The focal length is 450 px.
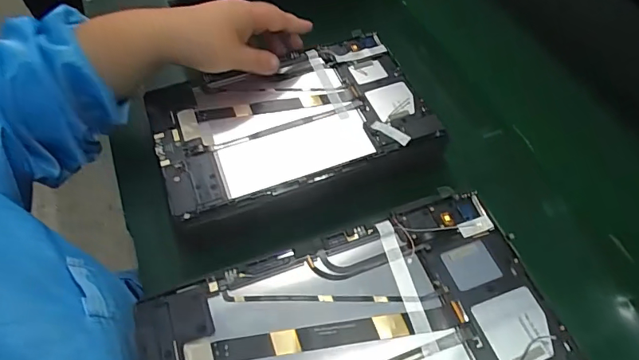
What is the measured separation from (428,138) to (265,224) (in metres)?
0.156

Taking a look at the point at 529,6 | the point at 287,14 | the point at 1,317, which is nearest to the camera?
the point at 1,317

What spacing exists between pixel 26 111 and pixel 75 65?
5.3 centimetres

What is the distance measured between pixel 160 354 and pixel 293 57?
0.956 ft

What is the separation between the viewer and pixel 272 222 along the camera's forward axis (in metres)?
0.369

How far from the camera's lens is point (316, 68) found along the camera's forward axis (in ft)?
1.413

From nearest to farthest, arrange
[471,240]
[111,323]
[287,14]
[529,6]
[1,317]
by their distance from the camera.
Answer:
[1,317]
[111,323]
[471,240]
[287,14]
[529,6]

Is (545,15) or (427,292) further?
(545,15)

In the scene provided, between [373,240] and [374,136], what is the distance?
0.119 meters

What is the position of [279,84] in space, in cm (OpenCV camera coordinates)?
(-3.7, -8.8, 41.7)

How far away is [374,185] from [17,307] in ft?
0.870

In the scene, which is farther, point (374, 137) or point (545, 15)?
point (545, 15)

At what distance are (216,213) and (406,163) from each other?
0.165 m

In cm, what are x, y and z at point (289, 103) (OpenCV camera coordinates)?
(-2.7, -7.0, 41.0)

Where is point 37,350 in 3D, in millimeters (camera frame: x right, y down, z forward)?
(-133, 81, 213)

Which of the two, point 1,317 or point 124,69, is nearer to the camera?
point 1,317

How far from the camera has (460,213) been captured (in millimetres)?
310

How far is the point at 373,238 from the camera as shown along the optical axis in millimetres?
298

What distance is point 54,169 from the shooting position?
378mm

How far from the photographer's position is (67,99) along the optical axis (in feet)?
1.176

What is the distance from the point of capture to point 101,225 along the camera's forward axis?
1.496 feet

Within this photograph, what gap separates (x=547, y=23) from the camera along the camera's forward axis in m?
0.710

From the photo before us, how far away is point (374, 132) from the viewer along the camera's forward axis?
0.388m
